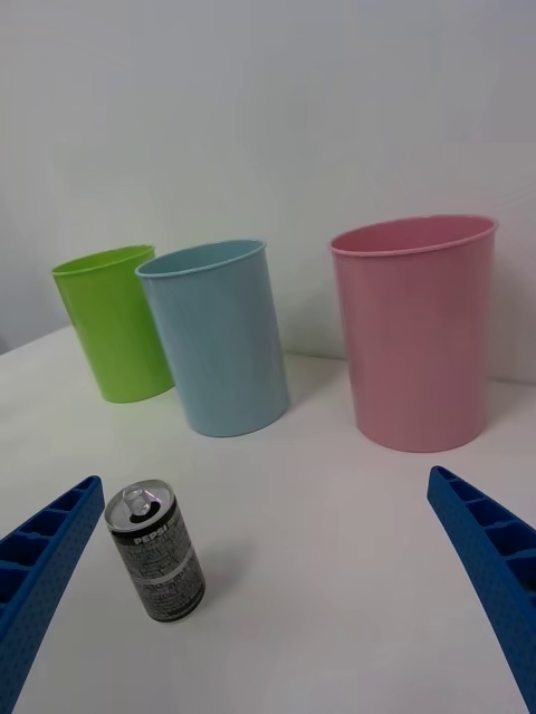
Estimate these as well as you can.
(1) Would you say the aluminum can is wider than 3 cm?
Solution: yes
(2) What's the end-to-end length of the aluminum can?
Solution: 11.5 cm
